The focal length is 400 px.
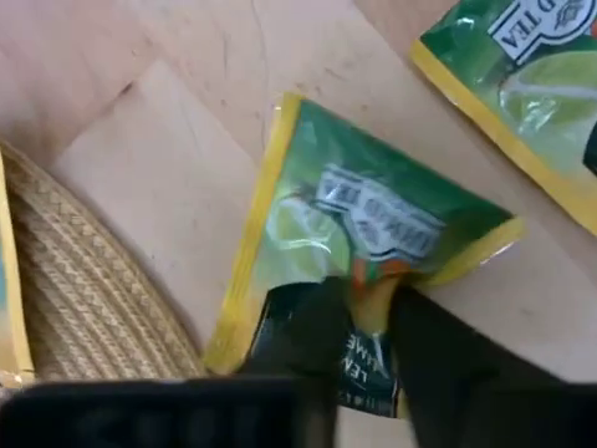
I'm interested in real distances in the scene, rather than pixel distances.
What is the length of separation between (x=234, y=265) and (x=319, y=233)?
0.070 ft

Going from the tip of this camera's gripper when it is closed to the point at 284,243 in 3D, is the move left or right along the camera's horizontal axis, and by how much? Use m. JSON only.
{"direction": "left", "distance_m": 0.023}

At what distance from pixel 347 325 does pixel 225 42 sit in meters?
0.067

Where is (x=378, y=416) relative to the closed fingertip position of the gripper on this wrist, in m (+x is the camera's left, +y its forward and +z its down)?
(0.002, -0.019, 0.024)

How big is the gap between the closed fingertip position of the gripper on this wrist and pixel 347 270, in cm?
2.9

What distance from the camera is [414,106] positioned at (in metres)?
0.084

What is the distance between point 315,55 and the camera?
8.4cm

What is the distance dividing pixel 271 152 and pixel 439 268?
4.3 cm

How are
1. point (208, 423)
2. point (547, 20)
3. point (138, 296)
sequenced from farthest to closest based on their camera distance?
1. point (138, 296)
2. point (547, 20)
3. point (208, 423)

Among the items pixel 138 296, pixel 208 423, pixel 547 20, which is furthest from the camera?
pixel 138 296

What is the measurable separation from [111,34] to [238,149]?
0.117ft

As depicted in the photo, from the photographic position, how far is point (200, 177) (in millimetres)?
91

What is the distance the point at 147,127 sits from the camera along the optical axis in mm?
91

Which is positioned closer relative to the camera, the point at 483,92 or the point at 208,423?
the point at 208,423

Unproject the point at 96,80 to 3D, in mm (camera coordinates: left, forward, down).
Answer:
(43, 90, -31)

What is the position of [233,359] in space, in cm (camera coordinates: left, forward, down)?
(1.5, 9.2, 3.1)

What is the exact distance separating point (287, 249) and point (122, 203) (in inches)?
1.55

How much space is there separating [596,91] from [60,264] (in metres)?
0.123

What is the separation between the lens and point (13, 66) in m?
0.092

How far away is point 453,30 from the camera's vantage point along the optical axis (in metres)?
0.080

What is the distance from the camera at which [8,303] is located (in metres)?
0.096

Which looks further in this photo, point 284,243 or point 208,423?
point 284,243

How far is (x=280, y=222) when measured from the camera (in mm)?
85

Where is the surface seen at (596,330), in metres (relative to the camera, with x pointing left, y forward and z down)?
(-0.069, 0.086, 0.025)

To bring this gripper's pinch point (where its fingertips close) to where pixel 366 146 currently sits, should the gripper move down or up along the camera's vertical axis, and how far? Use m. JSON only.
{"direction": "up", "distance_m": 0.035}

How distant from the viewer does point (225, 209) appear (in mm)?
91
